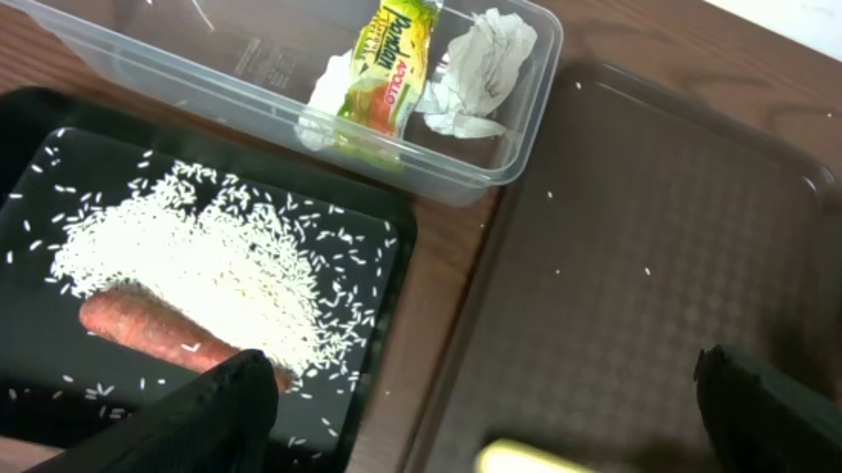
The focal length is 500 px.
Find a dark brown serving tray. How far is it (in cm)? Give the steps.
Pixel: (668, 248)
Edges: (482, 259), (832, 387)
Apparent span = √((832 - 482)² + (387 - 259)²) = 373 px
Physical span ≈ 30.6 cm
Distance from the camera = focal length · physical span / apparent span = 500 · 30.6 / 373 = 41.0 cm
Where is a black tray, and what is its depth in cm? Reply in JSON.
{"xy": [35, 418], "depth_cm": 28.8}
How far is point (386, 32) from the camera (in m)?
0.35
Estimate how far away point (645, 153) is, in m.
0.43
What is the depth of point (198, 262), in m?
0.33
